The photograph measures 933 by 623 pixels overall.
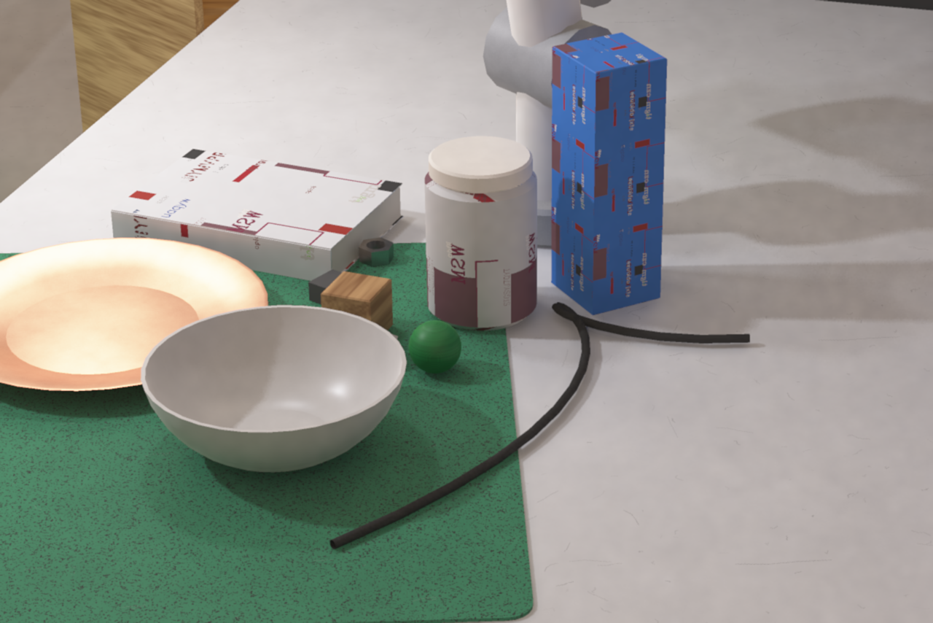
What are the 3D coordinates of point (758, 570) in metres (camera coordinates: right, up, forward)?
(0.190, -0.168, 1.481)

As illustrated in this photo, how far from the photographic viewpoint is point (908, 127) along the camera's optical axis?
213.7cm

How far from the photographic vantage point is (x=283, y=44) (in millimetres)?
2353

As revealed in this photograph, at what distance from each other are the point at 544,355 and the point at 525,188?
0.129 m

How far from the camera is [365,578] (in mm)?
1474

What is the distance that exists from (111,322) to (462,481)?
1.213 feet

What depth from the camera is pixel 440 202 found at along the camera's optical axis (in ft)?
5.692

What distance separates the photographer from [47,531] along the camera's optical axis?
1.529 metres

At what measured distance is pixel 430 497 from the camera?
154.9 centimetres

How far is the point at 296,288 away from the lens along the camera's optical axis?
184.7 centimetres

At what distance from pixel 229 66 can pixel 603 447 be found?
32.79 inches

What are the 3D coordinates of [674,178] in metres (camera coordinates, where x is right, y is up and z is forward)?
(0.186, 0.119, 2.039)

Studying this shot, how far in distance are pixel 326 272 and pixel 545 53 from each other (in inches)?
9.87

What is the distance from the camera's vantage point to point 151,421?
1.659 m

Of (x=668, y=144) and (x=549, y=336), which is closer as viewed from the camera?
(x=549, y=336)

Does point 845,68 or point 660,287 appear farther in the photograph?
point 845,68

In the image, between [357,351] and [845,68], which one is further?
[845,68]
